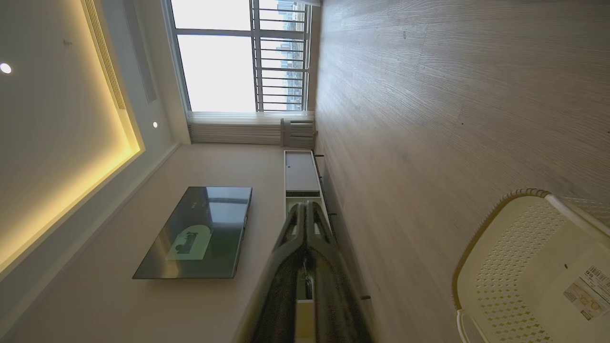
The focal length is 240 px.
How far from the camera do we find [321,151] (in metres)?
3.17

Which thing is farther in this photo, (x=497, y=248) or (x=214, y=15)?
(x=214, y=15)

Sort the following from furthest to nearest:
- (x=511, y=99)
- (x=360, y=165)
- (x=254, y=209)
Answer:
(x=254, y=209), (x=360, y=165), (x=511, y=99)

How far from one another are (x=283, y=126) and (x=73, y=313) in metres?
2.83

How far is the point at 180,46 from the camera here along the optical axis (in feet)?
11.78

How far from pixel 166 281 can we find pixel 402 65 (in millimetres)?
2055

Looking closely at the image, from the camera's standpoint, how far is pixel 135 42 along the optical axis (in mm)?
3198

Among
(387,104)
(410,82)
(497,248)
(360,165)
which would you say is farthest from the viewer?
(360,165)

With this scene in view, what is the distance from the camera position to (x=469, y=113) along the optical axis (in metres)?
0.63

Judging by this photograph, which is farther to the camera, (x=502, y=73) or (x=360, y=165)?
(x=360, y=165)

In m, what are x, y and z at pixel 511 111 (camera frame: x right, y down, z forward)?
(0.458, -0.132, 0.507)

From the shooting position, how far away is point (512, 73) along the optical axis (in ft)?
1.64

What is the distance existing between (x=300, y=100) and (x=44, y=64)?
2999mm

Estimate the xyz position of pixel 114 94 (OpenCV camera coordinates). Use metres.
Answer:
(-2.271, -0.918, 2.754)

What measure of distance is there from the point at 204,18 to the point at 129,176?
8.136ft

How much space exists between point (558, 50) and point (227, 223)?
219.1cm

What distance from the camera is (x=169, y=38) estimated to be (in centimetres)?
335.2

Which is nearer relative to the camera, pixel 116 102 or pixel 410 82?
pixel 410 82

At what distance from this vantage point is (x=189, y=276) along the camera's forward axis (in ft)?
5.44

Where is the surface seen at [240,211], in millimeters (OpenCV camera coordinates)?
(-614, 398, 2264)

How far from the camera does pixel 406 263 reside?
1.00 meters

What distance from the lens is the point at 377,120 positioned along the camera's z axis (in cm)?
127.9

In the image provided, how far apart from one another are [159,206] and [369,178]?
223.3 cm
